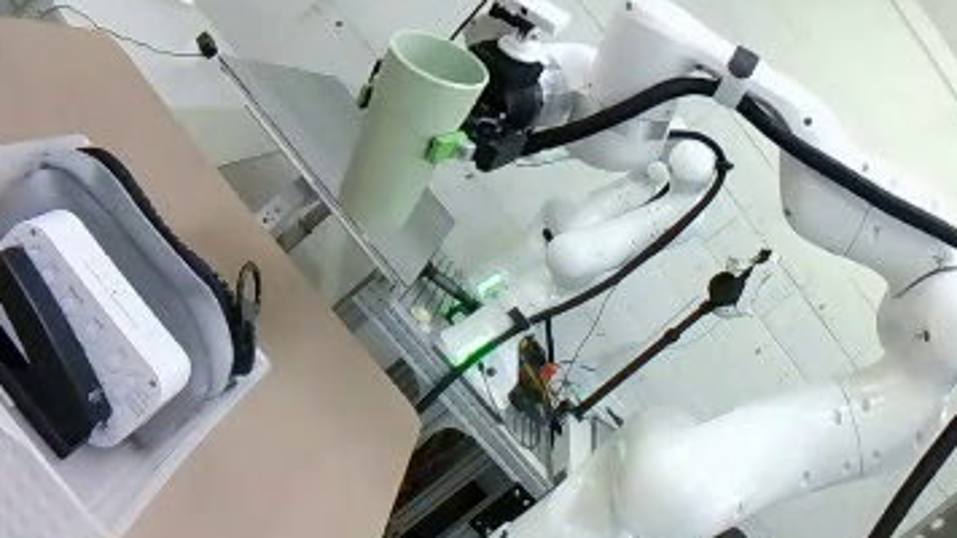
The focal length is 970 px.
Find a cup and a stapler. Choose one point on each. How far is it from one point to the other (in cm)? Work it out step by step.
Cup: pixel (407, 130), depth ≈ 74.4 cm
Stapler: pixel (6, 340), depth ≈ 47.6 cm
Difference across the image ≈ 24.7 cm
Depth difference = 74.4 - 47.6 = 26.8 cm
Total distance = sqrt(difference across the image^2 + depth difference^2) = sqrt(24.7^2 + 26.8^2) = 36.4 cm
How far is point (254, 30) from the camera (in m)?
3.60
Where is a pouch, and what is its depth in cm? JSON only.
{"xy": [200, 286], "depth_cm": 56.2}
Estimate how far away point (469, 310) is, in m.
2.29
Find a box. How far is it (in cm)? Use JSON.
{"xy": [108, 308], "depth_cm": 50.4}
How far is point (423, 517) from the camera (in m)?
2.42
